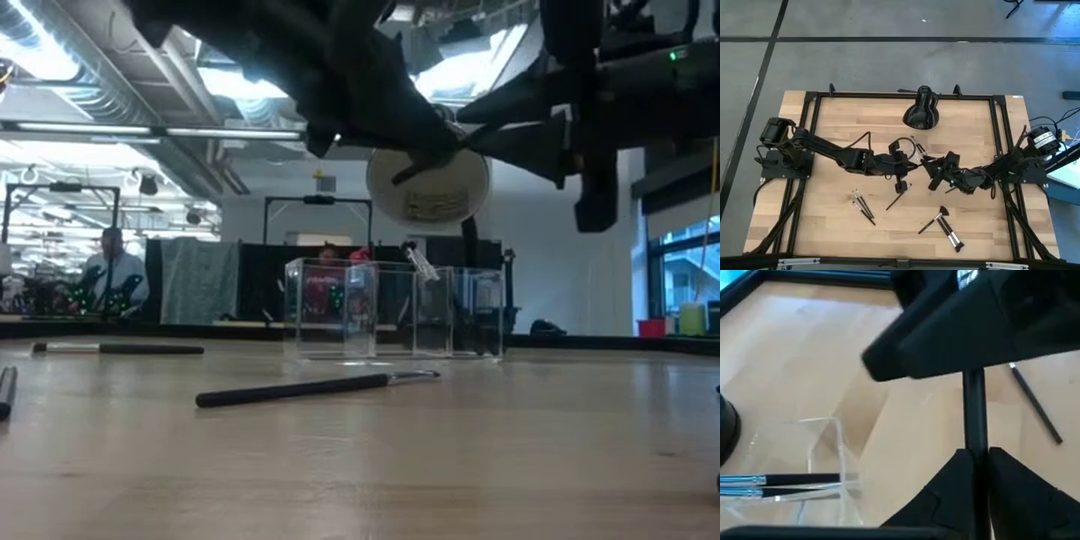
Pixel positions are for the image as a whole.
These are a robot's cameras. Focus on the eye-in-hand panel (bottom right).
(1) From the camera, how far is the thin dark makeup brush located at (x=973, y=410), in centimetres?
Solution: That's 10.7 centimetres.
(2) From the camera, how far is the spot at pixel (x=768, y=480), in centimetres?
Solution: That's 22.7 centimetres.
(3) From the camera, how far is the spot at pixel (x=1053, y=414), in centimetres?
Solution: That's 32.2 centimetres.
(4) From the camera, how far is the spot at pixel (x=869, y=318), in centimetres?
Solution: That's 48.4 centimetres.
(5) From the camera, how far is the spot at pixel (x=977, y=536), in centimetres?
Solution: That's 9.7 centimetres.
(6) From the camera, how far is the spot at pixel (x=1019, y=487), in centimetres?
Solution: That's 7.2 centimetres.
